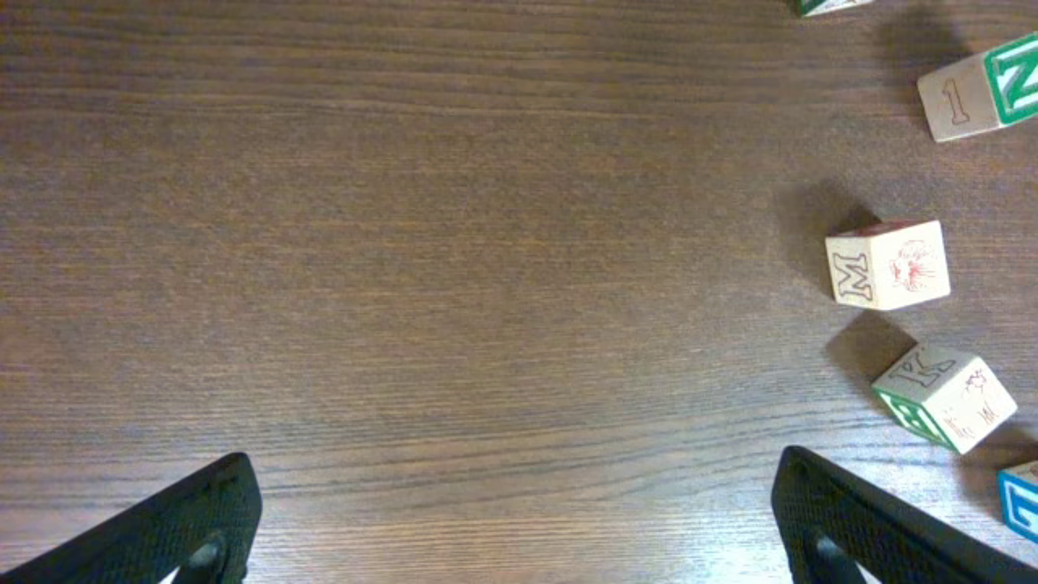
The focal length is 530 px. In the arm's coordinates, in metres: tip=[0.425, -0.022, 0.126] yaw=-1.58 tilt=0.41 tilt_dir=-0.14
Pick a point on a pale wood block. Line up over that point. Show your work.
Pale wood block: pixel (943, 391)
Going straight down, the gripper lands at: (501, 354)
Gap right in the picture ≈ 0.179 m
Gap up in the picture ≈ -0.010 m
Picture right, in the arm's axes = (cos(yaw), sin(yaw)) = (cos(-1.58), sin(-1.58)) = (-0.009, -1.000)
Picture up, in the arm's axes = (-sin(yaw), cos(yaw)) = (1.000, -0.009)
Move = gap right · picture right + gap up · picture up = 0.179 · (-0.009, -1.000) + (-0.010) · (1.000, -0.009) = (-0.012, -0.179) m
Goal = tip + move = (0.425, -0.022) + (-0.012, -0.179) = (0.413, -0.201) m
Length of the move = √((-0.012)² + (-0.179)²) = 0.179 m
Lined up to begin with (within 0.02 m)? 0.179 ≥ 0.02, so no
